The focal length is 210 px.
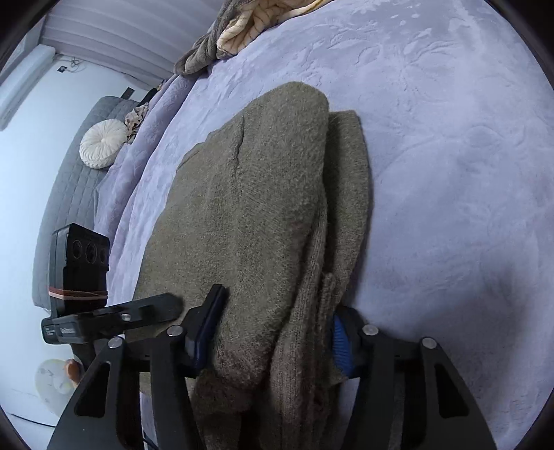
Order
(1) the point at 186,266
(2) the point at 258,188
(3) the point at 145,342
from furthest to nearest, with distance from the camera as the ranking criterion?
(1) the point at 186,266 > (2) the point at 258,188 > (3) the point at 145,342

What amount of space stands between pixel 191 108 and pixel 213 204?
348mm

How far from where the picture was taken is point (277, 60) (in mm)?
173

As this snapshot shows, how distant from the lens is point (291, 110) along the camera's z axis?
0.098 m

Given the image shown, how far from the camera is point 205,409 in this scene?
0.073 meters

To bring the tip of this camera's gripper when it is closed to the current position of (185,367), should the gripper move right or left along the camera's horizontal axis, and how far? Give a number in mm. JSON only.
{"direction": "left", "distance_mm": 34}

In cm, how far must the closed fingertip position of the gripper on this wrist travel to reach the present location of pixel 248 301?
4.0

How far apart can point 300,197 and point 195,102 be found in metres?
0.411

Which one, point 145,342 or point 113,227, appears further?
point 113,227

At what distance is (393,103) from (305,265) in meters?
0.111

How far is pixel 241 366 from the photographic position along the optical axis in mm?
78

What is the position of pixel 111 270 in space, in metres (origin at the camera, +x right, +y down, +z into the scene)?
(-0.494, 0.106, 0.516)

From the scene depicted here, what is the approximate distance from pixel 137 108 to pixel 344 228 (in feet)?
5.118

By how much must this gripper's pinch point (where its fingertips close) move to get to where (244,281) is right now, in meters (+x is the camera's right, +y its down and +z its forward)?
(-0.014, -0.015, -0.032)

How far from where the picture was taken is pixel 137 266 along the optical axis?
0.349 m

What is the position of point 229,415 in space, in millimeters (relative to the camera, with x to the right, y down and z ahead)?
(-20, 88, 76)

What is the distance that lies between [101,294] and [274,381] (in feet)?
0.677

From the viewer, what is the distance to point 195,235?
134mm

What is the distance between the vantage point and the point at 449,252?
0.220 ft

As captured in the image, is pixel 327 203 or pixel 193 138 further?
pixel 193 138

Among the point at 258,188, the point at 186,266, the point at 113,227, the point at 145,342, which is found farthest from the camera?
the point at 113,227

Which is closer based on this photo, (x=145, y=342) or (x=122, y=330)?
(x=145, y=342)

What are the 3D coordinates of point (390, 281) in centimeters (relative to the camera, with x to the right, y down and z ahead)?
(5.4, 2.0, 8.4)

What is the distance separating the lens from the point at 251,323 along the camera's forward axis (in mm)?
85

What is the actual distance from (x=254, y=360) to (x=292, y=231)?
0.057m

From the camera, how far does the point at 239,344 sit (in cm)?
8.1

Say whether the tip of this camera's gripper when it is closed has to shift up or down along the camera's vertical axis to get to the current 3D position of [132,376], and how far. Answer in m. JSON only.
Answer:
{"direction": "down", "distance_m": 0.018}
